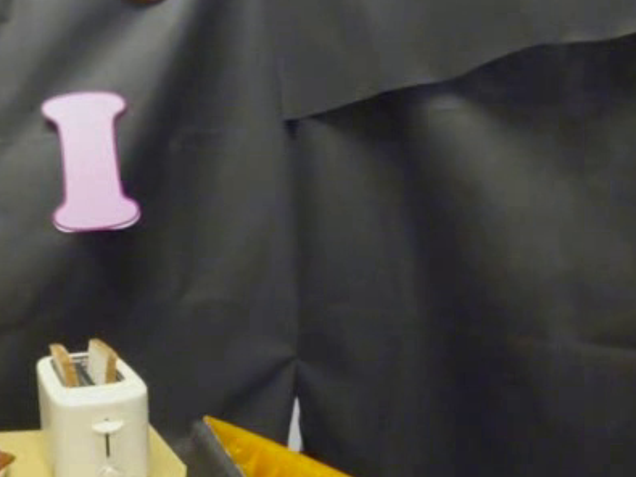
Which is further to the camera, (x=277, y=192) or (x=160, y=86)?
(x=277, y=192)

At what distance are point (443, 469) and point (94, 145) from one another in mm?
970

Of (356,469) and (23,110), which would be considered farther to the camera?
(356,469)

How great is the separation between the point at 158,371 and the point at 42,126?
610mm

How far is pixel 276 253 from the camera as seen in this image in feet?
3.688

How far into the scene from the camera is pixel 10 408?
797 millimetres

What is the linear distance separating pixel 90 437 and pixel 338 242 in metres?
0.667

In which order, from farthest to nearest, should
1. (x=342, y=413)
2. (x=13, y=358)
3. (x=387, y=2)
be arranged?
1. (x=342, y=413)
2. (x=387, y=2)
3. (x=13, y=358)

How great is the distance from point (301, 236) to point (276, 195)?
0.113 m

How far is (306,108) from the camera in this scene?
3.609 feet

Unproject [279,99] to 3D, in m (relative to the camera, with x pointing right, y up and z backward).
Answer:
(-0.070, 0.350, -1.141)

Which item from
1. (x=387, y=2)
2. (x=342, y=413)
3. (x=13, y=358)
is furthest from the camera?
(x=342, y=413)

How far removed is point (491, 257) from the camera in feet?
2.735

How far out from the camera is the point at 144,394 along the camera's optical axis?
1.903ft

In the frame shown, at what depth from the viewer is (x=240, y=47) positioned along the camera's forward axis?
3.640 ft

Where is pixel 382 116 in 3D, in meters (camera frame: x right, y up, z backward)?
(0.139, 0.251, -0.973)

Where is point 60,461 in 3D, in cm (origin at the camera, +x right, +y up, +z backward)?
(-28.7, -32.4, -53.1)

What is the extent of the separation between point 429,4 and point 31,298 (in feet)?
3.189

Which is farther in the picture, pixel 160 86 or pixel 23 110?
pixel 160 86

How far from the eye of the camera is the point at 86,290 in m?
0.900

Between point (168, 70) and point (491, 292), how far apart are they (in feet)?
2.578

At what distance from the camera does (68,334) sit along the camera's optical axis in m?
0.873

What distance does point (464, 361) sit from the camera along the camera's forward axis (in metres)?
0.864
